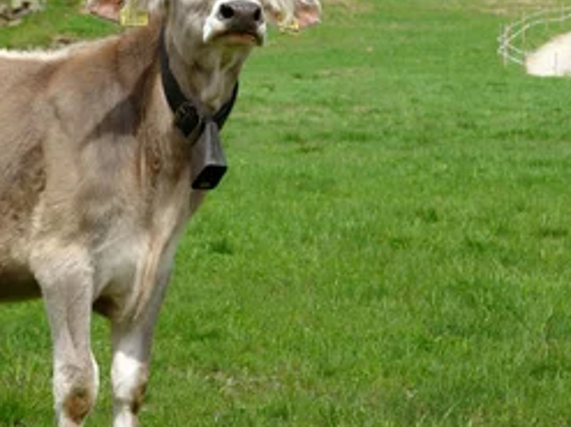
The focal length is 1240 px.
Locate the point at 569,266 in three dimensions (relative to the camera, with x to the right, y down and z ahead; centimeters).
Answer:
(316, 58, 1418)

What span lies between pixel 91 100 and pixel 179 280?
6522mm

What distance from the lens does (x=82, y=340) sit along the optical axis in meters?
7.16

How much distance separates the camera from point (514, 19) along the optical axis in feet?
220

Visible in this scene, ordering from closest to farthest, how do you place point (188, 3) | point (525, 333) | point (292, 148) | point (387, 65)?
point (188, 3) < point (525, 333) < point (292, 148) < point (387, 65)

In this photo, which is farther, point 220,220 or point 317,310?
point 220,220

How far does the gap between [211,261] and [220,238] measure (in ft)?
3.69

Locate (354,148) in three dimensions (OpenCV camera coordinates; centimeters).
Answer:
(144, -136, 2613)

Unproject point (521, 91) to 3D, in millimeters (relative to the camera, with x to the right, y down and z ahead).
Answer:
(6960, -3640, 37170)

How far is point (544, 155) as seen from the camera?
23.6 meters

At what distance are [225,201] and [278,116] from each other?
1347cm

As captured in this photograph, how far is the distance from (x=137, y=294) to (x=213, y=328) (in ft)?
14.8

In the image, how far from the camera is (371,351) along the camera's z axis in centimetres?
1099

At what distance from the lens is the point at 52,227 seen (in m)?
7.26

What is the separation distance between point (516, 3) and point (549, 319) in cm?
6461

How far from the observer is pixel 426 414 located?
9.30m

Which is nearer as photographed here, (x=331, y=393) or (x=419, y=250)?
(x=331, y=393)

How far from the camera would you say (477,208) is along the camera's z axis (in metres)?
18.1

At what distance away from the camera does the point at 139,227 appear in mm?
7376

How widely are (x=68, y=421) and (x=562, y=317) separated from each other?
5970 millimetres

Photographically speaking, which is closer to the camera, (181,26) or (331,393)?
(181,26)

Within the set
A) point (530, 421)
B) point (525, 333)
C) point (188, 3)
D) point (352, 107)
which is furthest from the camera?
point (352, 107)

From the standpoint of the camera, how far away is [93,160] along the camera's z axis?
24.0ft
